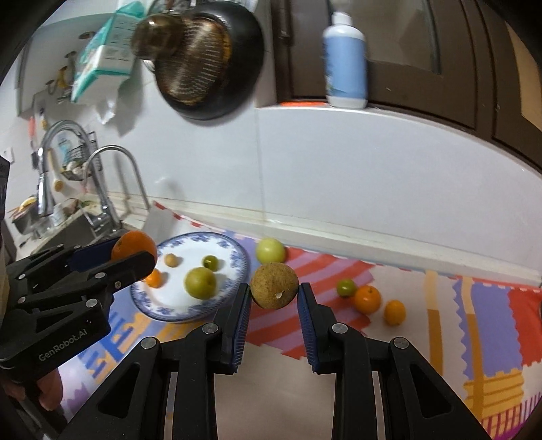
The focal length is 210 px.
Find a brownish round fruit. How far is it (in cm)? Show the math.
Position in the image: (275, 283)
Opposite edges: (250, 285), (298, 285)
Size in the image = 298 - 250 = 48 px
Real size ≈ 2.7 cm
Depth = focal length * real size / size in the image = 210 * 2.7 / 48 = 11.8 cm
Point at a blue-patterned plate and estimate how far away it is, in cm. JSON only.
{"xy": [168, 303], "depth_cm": 28.2}
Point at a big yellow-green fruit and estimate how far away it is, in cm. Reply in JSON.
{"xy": [200, 281], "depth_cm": 27.2}
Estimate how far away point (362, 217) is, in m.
0.309
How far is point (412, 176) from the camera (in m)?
0.240
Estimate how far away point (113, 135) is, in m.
0.436
